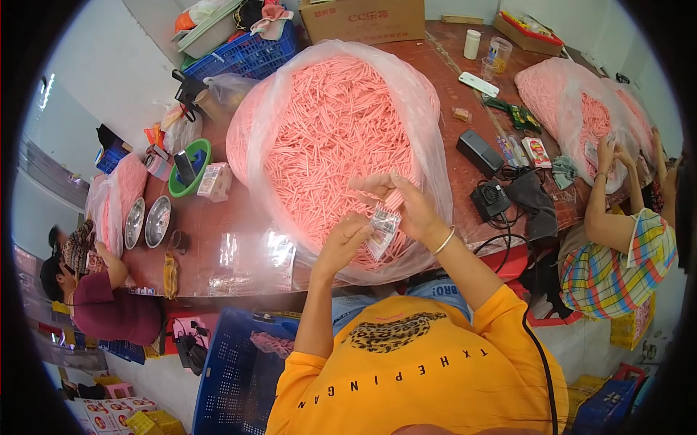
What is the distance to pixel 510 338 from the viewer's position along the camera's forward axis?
0.22m

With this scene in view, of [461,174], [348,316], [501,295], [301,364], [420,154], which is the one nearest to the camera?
[501,295]

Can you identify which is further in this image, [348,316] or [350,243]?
[348,316]

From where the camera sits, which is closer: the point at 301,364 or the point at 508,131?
the point at 301,364

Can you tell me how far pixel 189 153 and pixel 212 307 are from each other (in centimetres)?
113.8

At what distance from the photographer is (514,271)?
62.2cm

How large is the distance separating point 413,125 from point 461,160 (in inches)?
7.29

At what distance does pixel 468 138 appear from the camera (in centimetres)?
48.5

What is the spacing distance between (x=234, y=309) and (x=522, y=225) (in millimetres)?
952

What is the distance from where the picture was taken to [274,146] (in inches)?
19.86

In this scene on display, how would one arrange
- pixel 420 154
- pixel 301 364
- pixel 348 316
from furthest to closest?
pixel 348 316, pixel 420 154, pixel 301 364

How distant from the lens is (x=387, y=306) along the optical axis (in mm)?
475

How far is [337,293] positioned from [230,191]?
45.7 centimetres

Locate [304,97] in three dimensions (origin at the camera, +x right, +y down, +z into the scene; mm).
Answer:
(-128, -317, 511)

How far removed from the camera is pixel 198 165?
61.2 cm

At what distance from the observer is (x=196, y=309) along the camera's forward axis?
1.19 metres

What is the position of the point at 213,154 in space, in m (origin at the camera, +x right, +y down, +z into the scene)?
(-0.546, -0.248, 0.715)

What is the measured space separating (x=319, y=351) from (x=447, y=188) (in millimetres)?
414

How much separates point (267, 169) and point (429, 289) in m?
0.53

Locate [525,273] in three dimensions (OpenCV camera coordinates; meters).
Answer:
(1.013, 0.326, 0.998)

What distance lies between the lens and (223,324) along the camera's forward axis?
2.116ft

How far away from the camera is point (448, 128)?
1.841ft

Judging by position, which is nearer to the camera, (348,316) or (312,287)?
(312,287)
